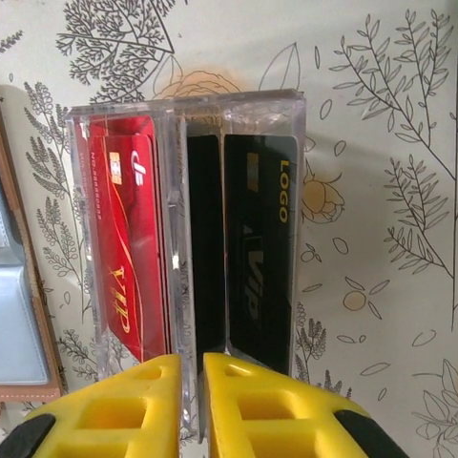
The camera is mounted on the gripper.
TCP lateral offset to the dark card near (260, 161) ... 2 cm to the right
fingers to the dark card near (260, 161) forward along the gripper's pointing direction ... 3 cm
